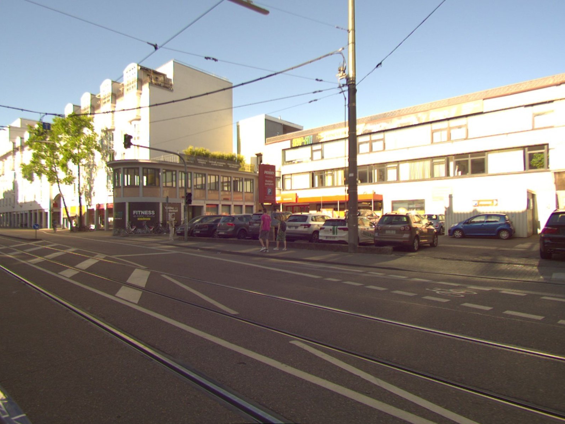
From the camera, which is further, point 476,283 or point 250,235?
point 250,235

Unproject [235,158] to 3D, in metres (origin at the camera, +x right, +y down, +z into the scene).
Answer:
(-5.46, -5.97, 40.35)

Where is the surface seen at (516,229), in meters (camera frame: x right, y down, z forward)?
(13.83, 1.00, 21.43)

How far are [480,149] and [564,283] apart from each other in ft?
75.0

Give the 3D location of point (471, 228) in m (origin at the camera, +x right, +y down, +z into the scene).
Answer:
(11.14, 0.94, 21.24)

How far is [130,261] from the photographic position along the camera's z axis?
14134mm

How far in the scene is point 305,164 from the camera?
134 feet

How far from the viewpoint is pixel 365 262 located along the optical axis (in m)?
12.8

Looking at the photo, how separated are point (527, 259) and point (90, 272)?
14.5 metres

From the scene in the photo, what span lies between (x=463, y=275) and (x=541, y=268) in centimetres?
266

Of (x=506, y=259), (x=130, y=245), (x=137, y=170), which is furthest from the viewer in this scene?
(x=137, y=170)

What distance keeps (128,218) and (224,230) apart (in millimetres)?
14692

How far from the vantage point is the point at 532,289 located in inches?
315

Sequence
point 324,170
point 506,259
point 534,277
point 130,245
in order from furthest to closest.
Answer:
point 324,170, point 130,245, point 506,259, point 534,277

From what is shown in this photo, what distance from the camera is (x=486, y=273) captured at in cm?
1042

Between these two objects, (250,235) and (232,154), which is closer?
(250,235)

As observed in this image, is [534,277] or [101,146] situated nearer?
[534,277]

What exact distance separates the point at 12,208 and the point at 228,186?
65.5 metres

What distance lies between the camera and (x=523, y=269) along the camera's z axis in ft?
35.5

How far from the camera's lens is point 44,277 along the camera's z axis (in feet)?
31.4

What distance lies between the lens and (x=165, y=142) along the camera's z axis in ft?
129

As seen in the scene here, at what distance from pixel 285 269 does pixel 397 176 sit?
24.7m

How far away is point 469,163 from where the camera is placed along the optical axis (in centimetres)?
2942
